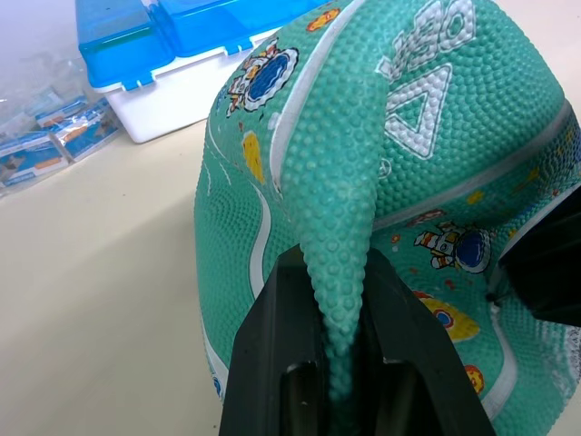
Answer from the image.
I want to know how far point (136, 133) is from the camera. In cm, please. Around 34.6cm
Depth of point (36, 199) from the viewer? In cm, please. Around 32.2cm
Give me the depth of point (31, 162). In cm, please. Around 33.1cm
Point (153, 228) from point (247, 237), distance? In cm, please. Around 17.9cm
